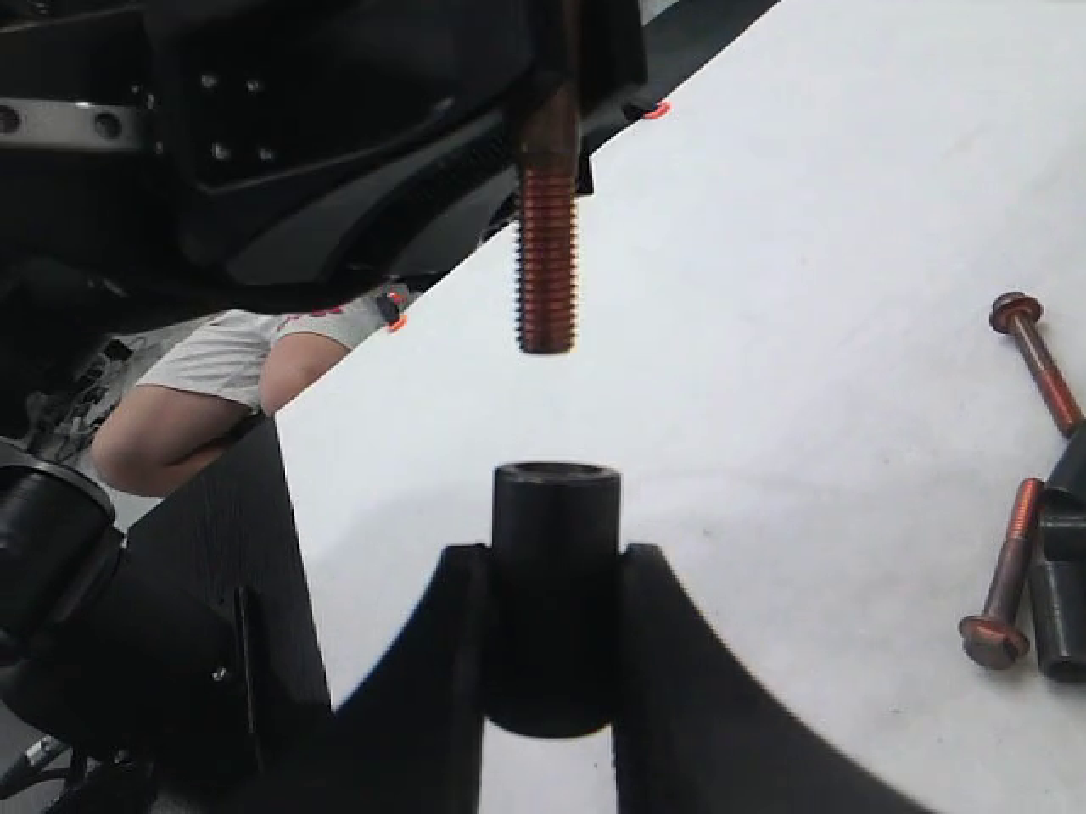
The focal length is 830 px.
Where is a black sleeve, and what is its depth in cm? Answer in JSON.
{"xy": [555, 562], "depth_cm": 10.5}
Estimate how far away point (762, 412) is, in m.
0.413
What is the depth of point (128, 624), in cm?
44.9
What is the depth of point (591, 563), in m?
0.106
